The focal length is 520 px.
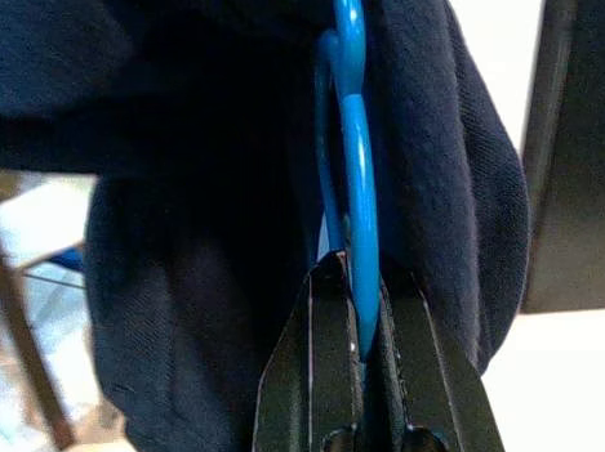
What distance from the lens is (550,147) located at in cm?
98.4

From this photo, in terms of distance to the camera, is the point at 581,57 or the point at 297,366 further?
the point at 581,57

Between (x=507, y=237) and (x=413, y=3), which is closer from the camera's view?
(x=413, y=3)

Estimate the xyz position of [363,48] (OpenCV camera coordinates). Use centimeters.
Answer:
(0.9, -2.6, 7.5)

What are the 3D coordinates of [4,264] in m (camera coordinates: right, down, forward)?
(-0.498, 0.064, 0.877)

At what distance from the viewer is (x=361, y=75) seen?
0.077 meters

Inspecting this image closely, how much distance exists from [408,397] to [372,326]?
1.4 centimetres

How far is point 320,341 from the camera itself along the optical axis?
0.075m

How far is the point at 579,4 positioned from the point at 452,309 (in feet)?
3.344

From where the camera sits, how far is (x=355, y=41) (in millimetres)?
74

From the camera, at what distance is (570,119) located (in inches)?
38.22

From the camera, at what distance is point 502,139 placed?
12.3cm

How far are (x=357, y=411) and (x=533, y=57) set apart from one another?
1.012m

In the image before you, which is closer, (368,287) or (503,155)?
(368,287)

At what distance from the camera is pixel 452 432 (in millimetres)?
66

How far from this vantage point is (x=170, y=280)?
16.5 cm

